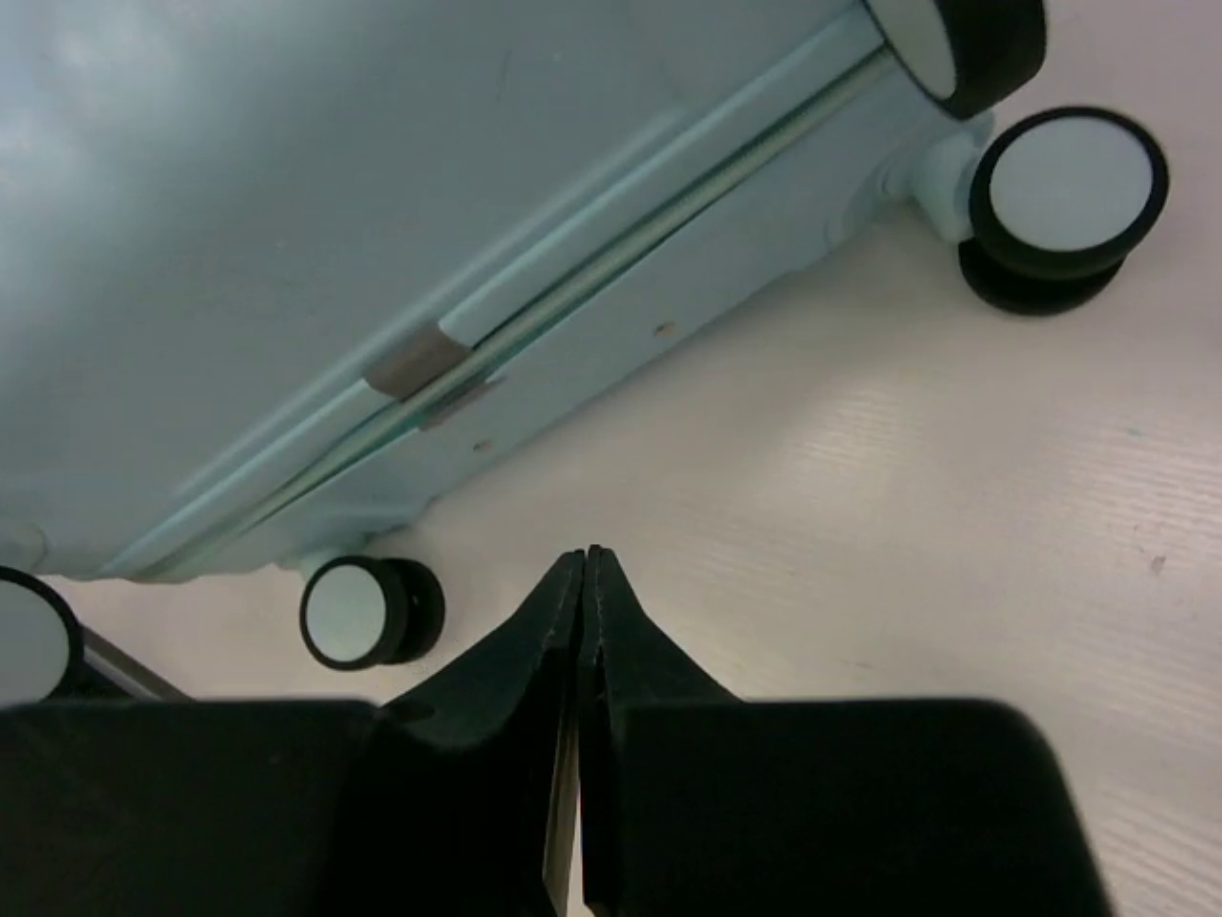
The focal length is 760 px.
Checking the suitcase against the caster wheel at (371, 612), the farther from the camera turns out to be the caster wheel.
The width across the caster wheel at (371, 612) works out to 7 centimetres.
